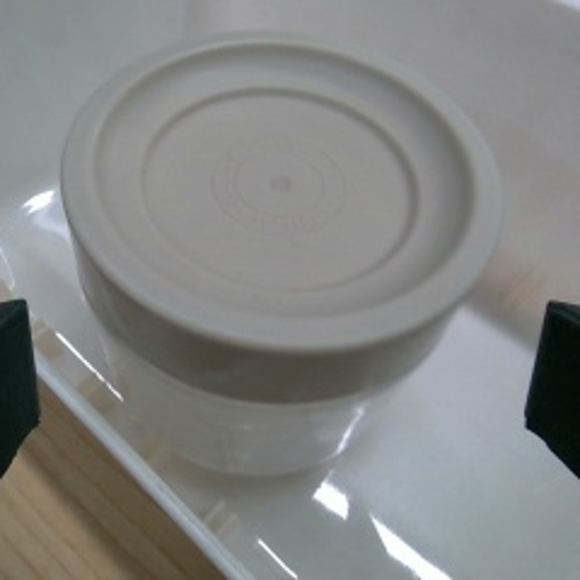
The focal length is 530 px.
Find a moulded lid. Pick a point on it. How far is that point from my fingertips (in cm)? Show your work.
Where the fingertips would meet: at (275, 320), depth ≈ 11.2 cm
Moulded lid: at (281, 201), depth ≈ 9.8 cm
Forward = object depth - fingertip depth = 9.8 - 11.2 = -1.4 cm
Right of the fingertips ≈ 0.0 cm
Down from the fingertips ≈ -2.3 cm
Straight-line distance = sqrt(forward^2 + right^2 + down^2) = sqrt((-1.4)^2 + 0.0^2 + (-2.3)^2) = 2.7 cm
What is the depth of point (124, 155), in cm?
9.8
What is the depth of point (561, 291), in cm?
16.6
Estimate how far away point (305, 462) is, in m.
0.150
